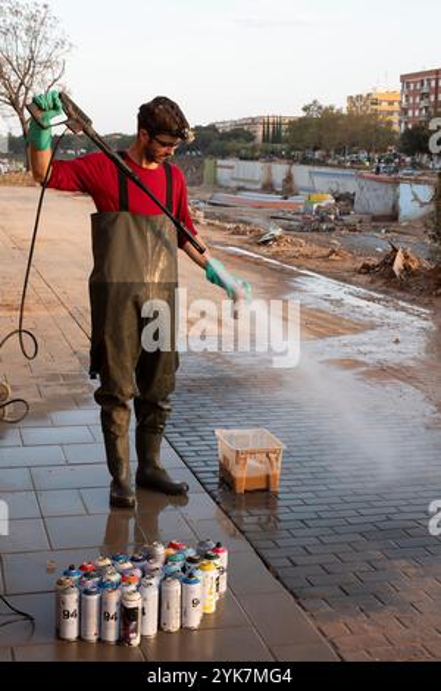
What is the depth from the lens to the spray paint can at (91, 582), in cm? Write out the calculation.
Edge pixels: (80, 581), (100, 581)
True size parallel to the image plane ~ 8.1 cm
Size in pixels = 100 - 80 = 20 px
Focal length ~ 940 px
Distance = focal length * true size / size in pixels = 940 * 8.1 / 20 = 380.7 cm
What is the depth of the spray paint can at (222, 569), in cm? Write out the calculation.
Edge pixels: (217, 542), (224, 593)
True size parallel to the image plane ~ 23.2 cm
Size in pixels = sqrt((224 - 217)**2 + (593 - 542)**2) = 51 px
Distance = focal length * true size / size in pixels = 940 * 23.2 / 51 = 427.6 cm
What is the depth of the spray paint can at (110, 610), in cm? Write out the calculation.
Edge pixels: (109, 583), (109, 643)
True size parallel to the image plane ~ 24.1 cm
Size in pixels = 643 - 583 = 60 px
Distance = focal length * true size / size in pixels = 940 * 24.1 / 60 = 377.6 cm
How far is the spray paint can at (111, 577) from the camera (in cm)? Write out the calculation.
Edge pixels: (111, 566), (111, 588)
True size parallel to the image plane ~ 9.0 cm
Size in pixels = 588 - 566 = 22 px
Distance = focal length * true size / size in pixels = 940 * 9.0 / 22 = 384.5 cm
